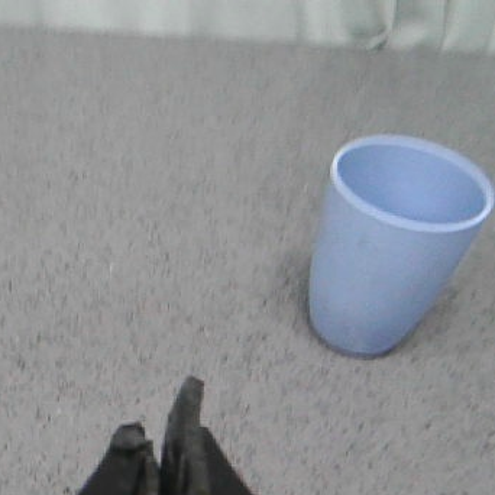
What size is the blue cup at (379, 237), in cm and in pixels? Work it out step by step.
Actual size ≈ 11.9 cm
Endpoints: (320, 335), (436, 145)
Size in pixels = √((436 − 320)² + (335 − 145)²) = 223 px
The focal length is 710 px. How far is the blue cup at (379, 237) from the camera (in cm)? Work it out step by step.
Distance = focal length × actual size / size in pixels = 710 × 11.9 / 223 = 37.9 cm
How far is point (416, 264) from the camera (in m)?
0.339
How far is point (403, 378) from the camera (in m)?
0.398
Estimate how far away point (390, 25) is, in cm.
70.6
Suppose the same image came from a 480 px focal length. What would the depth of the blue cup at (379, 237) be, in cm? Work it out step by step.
Distance = focal length × actual size / size in pixels = 480 × 11.9 / 223 = 25.6 cm
